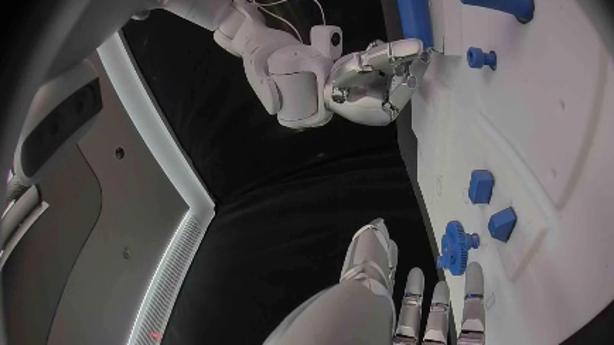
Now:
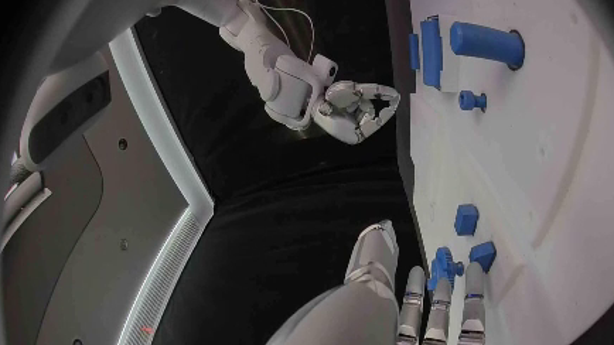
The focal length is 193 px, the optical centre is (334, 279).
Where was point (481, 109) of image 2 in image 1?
[491, 67]
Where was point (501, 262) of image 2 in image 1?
[523, 228]
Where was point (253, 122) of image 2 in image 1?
[249, 120]
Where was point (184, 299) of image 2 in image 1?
[189, 302]
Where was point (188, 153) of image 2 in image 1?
[186, 156]
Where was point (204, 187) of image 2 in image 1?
[204, 189]
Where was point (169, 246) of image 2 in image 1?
[171, 251]
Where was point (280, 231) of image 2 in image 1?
[283, 225]
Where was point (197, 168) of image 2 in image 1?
[195, 171]
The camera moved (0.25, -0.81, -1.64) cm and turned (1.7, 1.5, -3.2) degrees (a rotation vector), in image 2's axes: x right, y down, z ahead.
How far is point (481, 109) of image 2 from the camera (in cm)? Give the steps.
Match in image 1: (491, 67)
Lens distortion: too large to triangulate
Estimated depth ≈ 9.8 cm
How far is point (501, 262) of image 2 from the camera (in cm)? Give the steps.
Match in image 1: (523, 228)
Lens distortion: too large to triangulate
Estimated depth ≈ 10.9 cm
